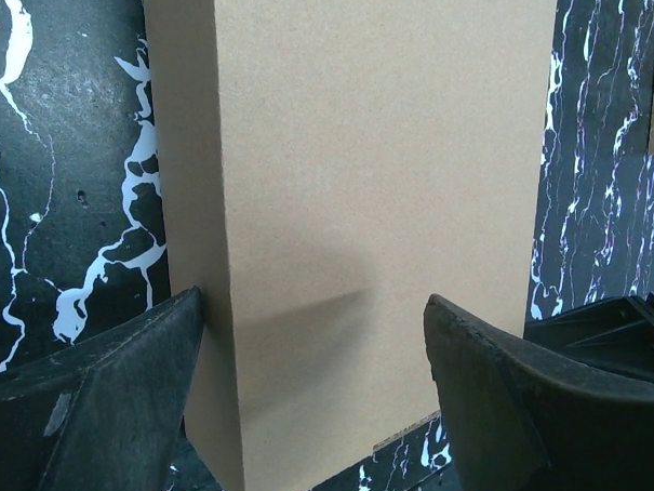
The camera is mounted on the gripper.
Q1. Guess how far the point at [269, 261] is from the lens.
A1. Around 0.133 m.

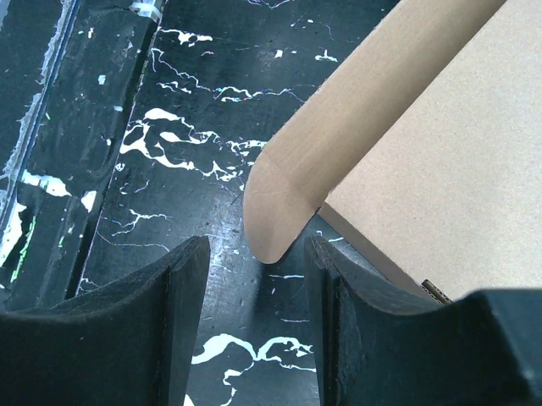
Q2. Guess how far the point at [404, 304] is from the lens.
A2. Around 0.068 m.

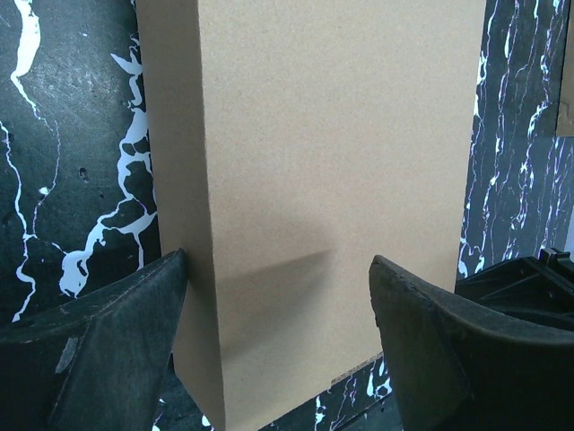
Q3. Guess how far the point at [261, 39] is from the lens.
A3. Around 0.120 m.

